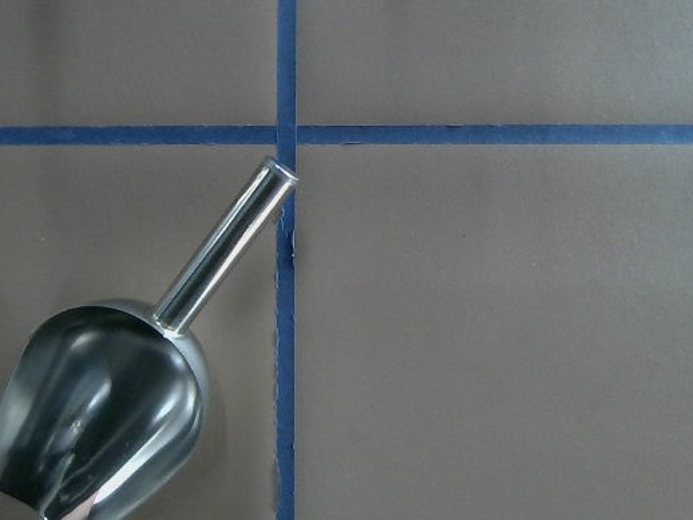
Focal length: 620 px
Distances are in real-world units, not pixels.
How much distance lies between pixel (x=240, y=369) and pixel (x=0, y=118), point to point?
About 19.0 cm
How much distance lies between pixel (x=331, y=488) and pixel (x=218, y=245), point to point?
About 15.4 cm
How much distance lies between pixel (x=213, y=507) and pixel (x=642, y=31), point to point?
About 34.6 cm
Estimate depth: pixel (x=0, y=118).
About 33.5 cm
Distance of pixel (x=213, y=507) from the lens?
About 34.4 cm
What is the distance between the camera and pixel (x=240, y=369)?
About 34.0 cm
